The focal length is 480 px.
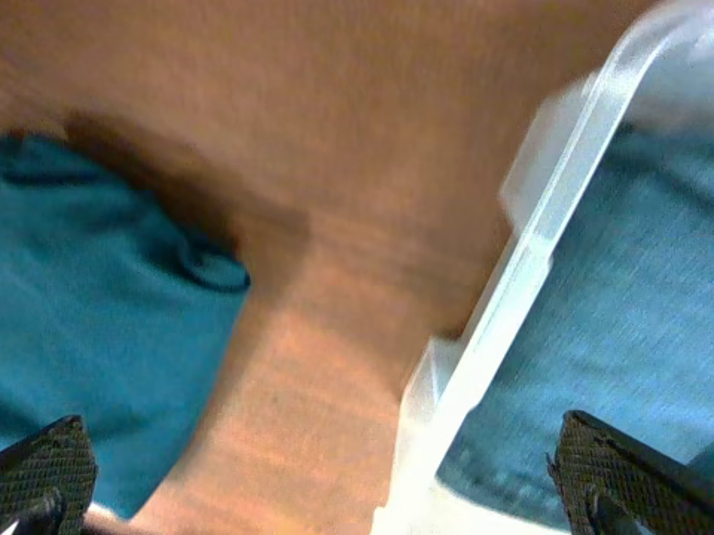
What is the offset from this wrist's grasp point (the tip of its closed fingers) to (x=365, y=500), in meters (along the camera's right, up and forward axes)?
(0.013, -0.149, 0.283)

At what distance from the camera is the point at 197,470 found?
0.38 m

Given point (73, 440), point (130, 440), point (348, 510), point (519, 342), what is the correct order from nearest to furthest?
point (73, 440), point (519, 342), point (130, 440), point (348, 510)

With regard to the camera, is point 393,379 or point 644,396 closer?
point 644,396

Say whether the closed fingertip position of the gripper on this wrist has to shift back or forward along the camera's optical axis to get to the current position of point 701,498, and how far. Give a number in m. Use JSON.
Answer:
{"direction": "back", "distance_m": 0.031}

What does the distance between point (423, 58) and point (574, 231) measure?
0.13 metres

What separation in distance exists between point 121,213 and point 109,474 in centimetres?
19.2

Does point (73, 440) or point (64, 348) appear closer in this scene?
point (73, 440)

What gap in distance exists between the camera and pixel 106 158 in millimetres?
312

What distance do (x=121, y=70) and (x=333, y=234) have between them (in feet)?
0.56

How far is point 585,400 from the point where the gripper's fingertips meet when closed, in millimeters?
194

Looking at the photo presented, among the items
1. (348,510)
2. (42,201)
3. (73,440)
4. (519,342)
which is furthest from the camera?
(348,510)

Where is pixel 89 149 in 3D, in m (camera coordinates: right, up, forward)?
(-0.179, 0.079, 0.311)

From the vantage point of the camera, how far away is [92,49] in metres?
0.29

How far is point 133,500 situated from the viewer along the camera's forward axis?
13.68 inches

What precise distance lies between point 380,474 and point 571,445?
1.003ft

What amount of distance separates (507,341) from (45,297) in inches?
10.68

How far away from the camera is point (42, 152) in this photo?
27.7cm

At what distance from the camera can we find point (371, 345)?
1.109 feet

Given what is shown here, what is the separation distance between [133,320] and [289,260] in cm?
10.5

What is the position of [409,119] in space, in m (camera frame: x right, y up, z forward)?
(0.031, 0.089, 0.292)

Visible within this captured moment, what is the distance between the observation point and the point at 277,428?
14.35 inches

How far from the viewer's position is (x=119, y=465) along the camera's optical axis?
0.33 metres

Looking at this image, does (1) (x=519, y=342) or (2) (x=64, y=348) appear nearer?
(1) (x=519, y=342)

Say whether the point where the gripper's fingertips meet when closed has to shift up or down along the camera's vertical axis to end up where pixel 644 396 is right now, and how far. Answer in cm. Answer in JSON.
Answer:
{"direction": "down", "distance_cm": 2.9}

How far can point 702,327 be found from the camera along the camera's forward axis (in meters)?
0.23

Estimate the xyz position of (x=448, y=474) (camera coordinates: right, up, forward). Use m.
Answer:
(0.053, -0.121, 0.283)
